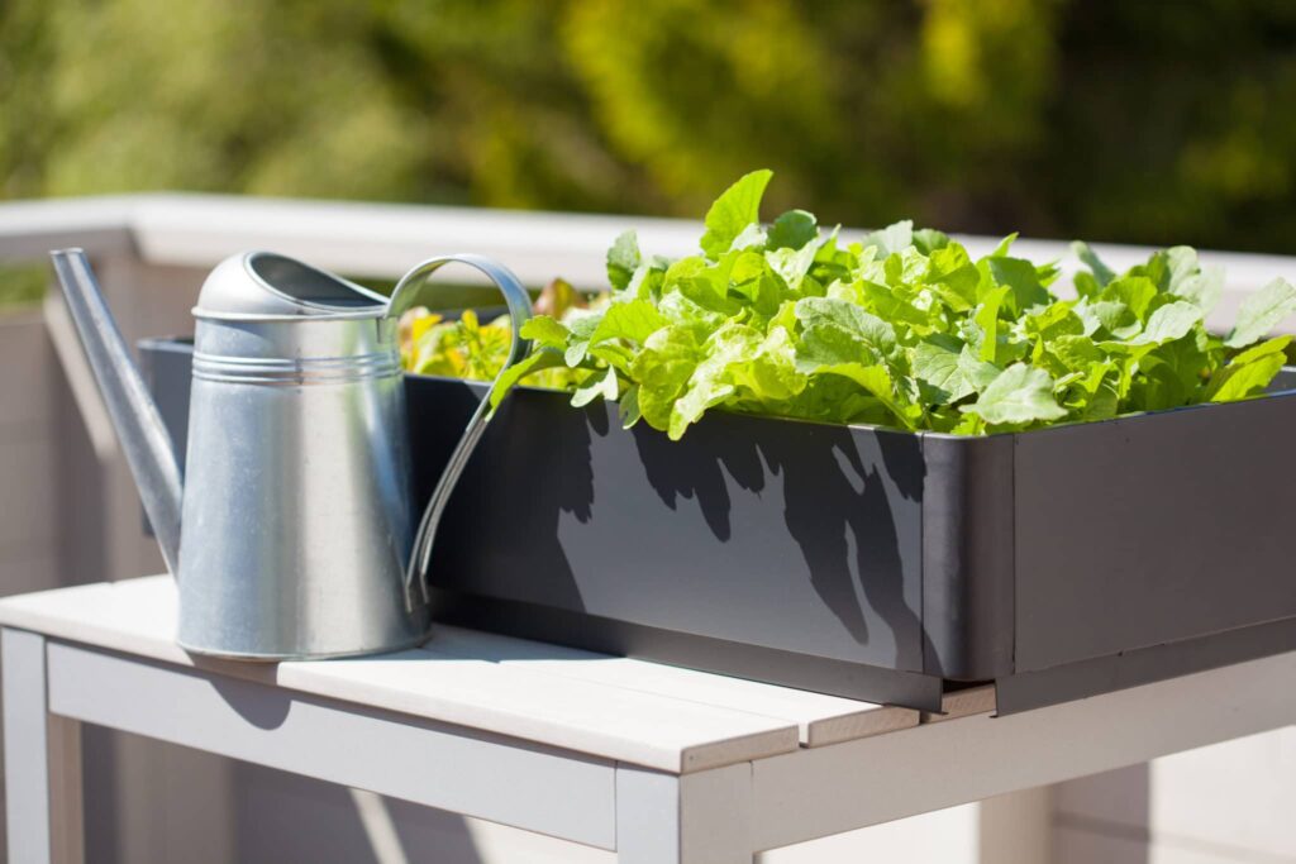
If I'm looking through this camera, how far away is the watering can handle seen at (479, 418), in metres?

1.83 meters

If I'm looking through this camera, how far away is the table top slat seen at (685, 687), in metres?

1.79 meters

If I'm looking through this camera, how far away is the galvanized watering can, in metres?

1.84 meters

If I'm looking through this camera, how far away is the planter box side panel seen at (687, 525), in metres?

1.77 meters

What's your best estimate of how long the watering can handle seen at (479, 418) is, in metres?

0.22 meters

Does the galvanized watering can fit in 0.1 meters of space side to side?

No

